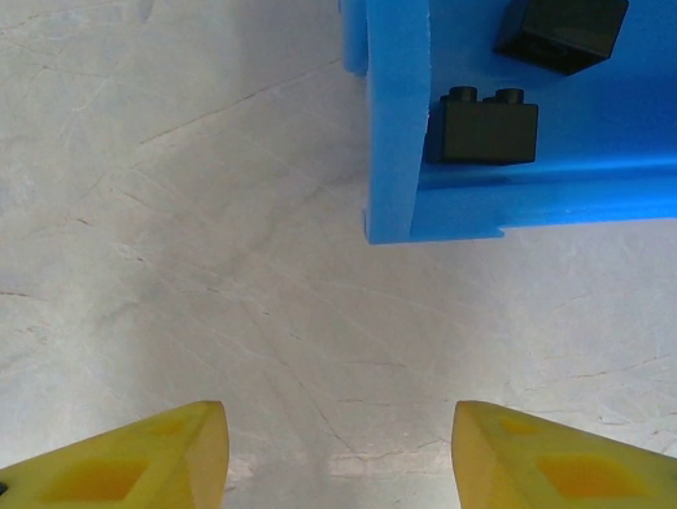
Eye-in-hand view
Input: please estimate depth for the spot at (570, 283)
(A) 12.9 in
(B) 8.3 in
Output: B
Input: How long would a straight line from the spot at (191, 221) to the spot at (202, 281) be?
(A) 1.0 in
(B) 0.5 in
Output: A
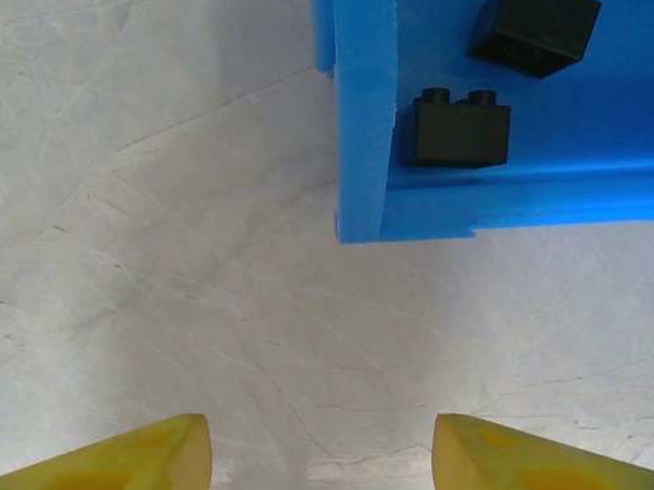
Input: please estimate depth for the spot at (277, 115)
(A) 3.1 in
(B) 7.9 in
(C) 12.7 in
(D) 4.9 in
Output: B
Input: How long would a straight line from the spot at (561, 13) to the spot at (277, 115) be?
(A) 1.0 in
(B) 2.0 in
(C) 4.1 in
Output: C
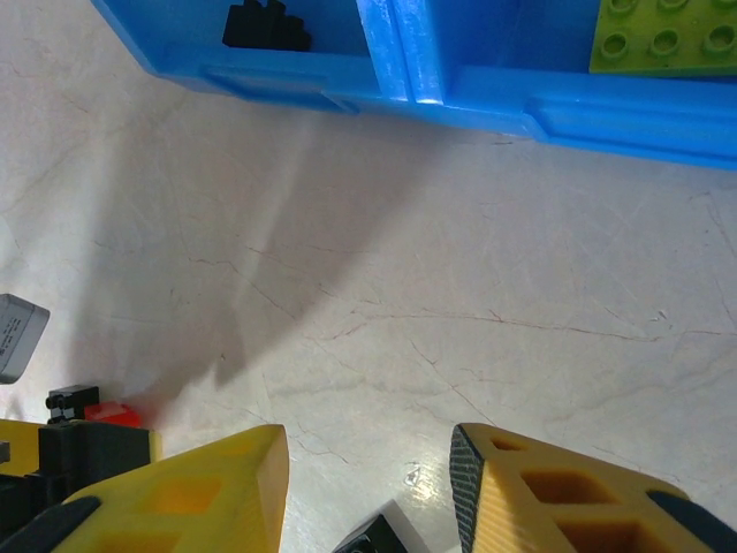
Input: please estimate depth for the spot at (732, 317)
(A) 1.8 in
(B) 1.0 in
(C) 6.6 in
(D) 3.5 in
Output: C
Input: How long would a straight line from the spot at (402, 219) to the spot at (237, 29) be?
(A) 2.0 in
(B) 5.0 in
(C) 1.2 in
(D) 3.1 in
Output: B
